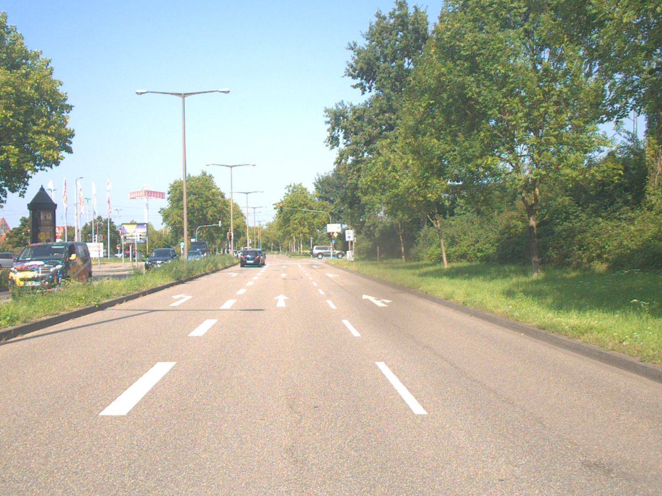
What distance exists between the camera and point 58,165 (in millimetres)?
33135

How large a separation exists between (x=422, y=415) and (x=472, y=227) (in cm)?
4146

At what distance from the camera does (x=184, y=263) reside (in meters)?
33.5

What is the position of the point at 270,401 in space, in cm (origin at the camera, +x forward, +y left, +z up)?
(715, 62, -149)

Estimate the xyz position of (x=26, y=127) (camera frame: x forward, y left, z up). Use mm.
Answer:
(33659, 14792, 5573)

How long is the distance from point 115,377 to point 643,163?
2727 cm

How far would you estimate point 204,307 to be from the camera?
18.6 meters

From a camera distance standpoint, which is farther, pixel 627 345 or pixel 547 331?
pixel 547 331

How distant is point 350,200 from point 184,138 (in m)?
27.3

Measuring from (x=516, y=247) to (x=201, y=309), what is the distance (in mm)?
19716

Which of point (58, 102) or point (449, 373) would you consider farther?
point (58, 102)

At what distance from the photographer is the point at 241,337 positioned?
12.3 meters

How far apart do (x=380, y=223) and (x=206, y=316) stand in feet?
150

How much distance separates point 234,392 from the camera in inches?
296

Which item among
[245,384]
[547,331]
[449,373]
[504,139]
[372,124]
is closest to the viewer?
[245,384]

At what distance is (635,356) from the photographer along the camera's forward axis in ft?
30.3

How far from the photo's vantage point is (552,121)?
68.2ft

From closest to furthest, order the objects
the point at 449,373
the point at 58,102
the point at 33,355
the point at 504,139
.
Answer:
the point at 449,373
the point at 33,355
the point at 504,139
the point at 58,102

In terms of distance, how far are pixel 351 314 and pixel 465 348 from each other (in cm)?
589

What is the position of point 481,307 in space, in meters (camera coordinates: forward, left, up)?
(16.75, -3.56, -1.34)

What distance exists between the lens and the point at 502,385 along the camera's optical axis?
7.99 meters

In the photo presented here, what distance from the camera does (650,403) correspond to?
7132 millimetres

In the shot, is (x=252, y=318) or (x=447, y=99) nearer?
(x=252, y=318)
